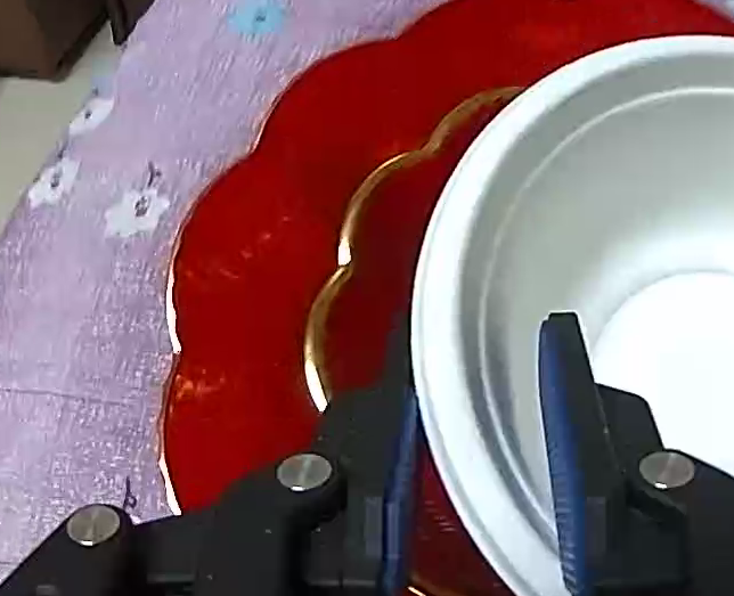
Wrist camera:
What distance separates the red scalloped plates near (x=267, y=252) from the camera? roughly 15.2 cm
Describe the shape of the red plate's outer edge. The red plate's outer edge is scalloped, with rounded, wavy lobes.
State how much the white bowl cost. Can't tell its price from the photo.
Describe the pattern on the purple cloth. The purple cloth has white and blue flowers scattered on it.
